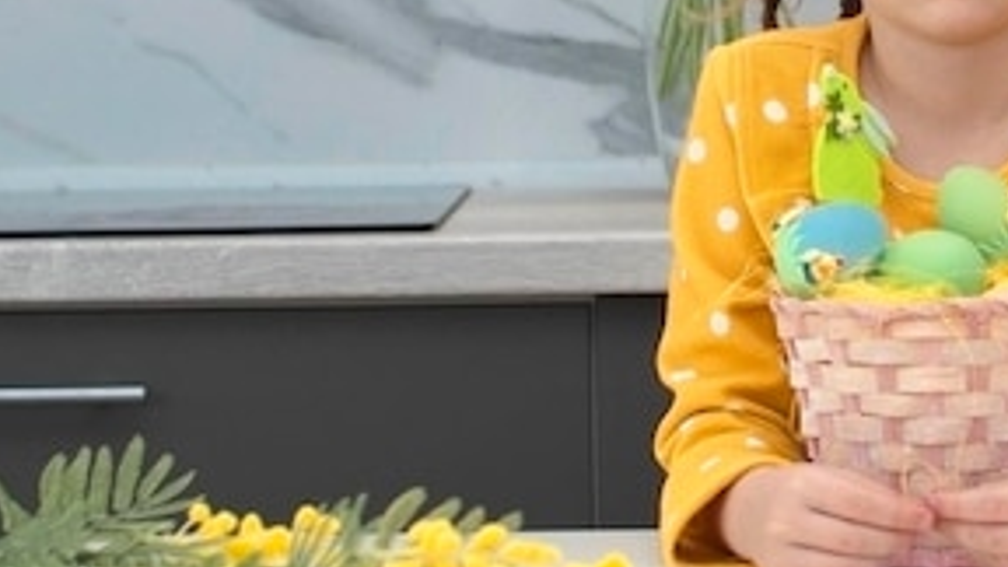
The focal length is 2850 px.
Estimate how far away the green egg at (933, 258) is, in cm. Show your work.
Edges: (885, 250), (988, 271)
True span ≈ 3.9 cm
Span in the image = sqrt((988 - 885)^2 + (271 - 250)^2) = 105 px
Distance from the camera = focal length * true span / span in the image = 2850 * 3.9 / 105 = 105.9 cm
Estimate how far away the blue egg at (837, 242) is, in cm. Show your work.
Edges: (771, 248), (887, 248)
True span ≈ 4.4 cm
Span in the image = 887 - 771 = 116 px
Distance from the camera = focal length * true span / span in the image = 2850 * 4.4 / 116 = 108.1 cm
